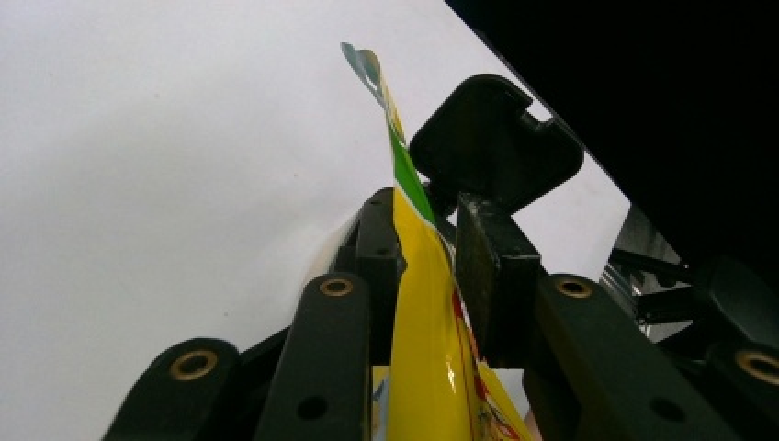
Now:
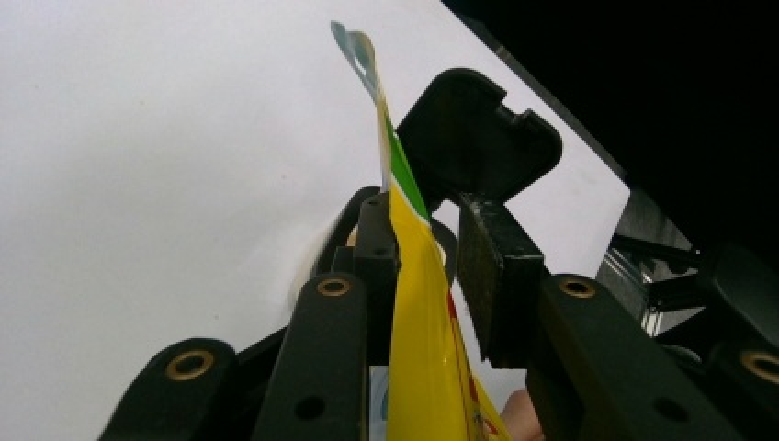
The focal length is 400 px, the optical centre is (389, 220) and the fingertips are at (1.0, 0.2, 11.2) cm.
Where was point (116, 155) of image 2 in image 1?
[129, 147]
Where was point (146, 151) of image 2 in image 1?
[159, 145]
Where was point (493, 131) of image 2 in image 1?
[515, 137]
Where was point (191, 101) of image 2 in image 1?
[206, 97]
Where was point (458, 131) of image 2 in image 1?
[480, 136]
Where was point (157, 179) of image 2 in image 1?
[169, 173]
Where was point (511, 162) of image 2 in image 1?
[531, 169]
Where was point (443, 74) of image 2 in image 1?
[470, 79]
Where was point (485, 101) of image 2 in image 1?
[511, 108]
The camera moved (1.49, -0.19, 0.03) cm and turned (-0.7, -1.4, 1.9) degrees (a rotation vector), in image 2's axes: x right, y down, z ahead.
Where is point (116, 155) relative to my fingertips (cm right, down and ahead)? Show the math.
Same point in image 1: (129, 147)
Lens distortion: small
With the camera's turn undone = (129, 147) rotated by (0.7, 1.4, -1.9) degrees = (140, 152)
Shift in x = 140 - 116 = 24 px
Pixels from centre = 140 - 389 = -249 px
Depth = (focal length * move right - pixels from centre * move ahead) / shift = (400 * 1.49 - (-249) * 0.03) / 24 = (596 - (-7.47)) / 24 = 603.47 / 24 = 25.1 cm
Right of the camera ≈ -17.3 cm
Down from the camera ≈ -4.2 cm
Offset = (right, down, depth) - fingertips = (-17.3, -4.2, 25.1) - (1.0, 0.2, 11.2) = (-18.3, -4.4, 13.9) cm
If I closed now, would that point be between the fingertips? no
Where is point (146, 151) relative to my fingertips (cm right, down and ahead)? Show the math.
Same point in image 1: (159, 145)
Lens distortion: small
With the camera's turn undone = (159, 145) rotated by (0.7, 1.4, -1.9) degrees = (169, 148)
Shift in x = 169 - 146 = 23 px
Pixels from centre = 169 - 389 = -220 px
Depth = (focal length * move right - pixels from centre * move ahead) / shift = (400 * 1.49 - (-220) * 0.03) / 23 = (596 - (-6.6)) / 23 = 602.6 / 23 = 26.2 cm
Right of the camera ≈ -16.1 cm
Down from the camera ≈ -4.6 cm
Offset = (right, down, depth) - fingertips = (-16.1, -4.6, 26.2) - (1.0, 0.2, 11.2) = (-17.1, -4.8, 15.0) cm
If I closed now, would that point be between the fingertips? no
